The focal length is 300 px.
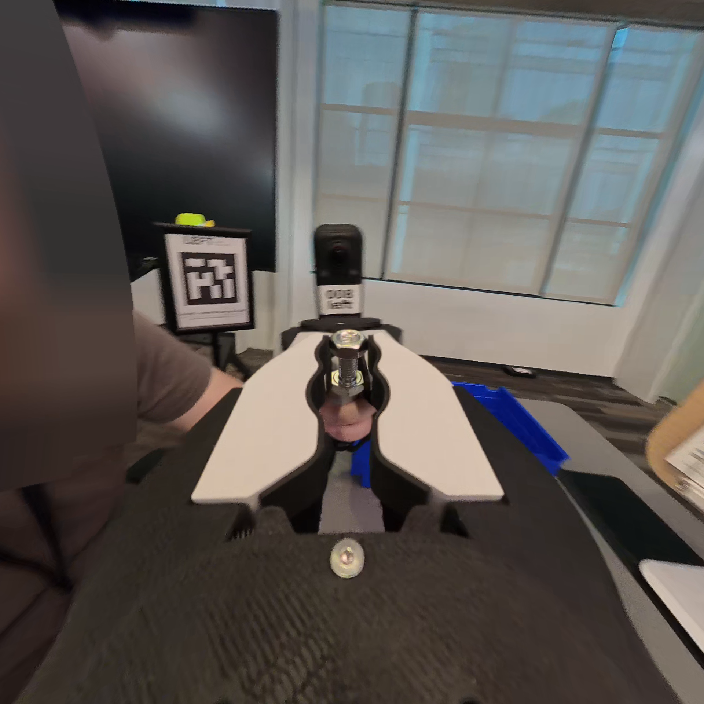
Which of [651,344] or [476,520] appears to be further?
[651,344]

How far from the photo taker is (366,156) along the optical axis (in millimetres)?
2601

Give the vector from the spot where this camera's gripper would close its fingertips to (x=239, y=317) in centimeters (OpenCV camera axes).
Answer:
(-36.5, -10.6, 81.7)

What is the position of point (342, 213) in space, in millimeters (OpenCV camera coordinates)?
(-91, -1291, 2756)

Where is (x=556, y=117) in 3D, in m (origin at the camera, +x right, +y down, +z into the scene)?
(1.671, -1.917, 2.414)

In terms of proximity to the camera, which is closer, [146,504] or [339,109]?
[146,504]

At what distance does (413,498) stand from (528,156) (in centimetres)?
332.9

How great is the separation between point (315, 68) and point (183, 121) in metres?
1.721

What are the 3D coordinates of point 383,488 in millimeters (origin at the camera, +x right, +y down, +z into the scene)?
(8, 34, 74)

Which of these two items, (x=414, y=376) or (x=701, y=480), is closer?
(x=414, y=376)

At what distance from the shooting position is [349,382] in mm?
149

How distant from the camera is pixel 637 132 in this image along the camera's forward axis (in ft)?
7.889

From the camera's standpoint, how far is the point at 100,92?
49.07 inches

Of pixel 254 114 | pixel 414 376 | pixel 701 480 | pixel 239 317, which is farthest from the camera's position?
pixel 254 114

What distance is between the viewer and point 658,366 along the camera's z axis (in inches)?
101.49

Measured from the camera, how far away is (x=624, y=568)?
36.8 cm

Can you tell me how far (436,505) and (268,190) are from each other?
4.997 ft

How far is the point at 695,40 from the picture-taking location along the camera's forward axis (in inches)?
86.70

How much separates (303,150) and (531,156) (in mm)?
1950

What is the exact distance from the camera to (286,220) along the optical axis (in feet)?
8.497

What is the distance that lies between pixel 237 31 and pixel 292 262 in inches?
69.40

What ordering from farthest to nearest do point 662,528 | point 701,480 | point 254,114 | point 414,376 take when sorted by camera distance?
1. point 254,114
2. point 662,528
3. point 701,480
4. point 414,376

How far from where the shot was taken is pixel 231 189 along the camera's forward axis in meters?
1.337

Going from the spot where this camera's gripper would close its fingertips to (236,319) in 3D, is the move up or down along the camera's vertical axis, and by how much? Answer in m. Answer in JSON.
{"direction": "up", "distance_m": 0.099}

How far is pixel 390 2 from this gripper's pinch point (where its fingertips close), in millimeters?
3316

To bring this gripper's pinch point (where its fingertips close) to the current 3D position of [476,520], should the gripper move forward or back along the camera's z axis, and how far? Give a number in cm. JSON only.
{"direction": "back", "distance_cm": 8.6}

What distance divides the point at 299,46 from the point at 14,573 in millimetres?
3290
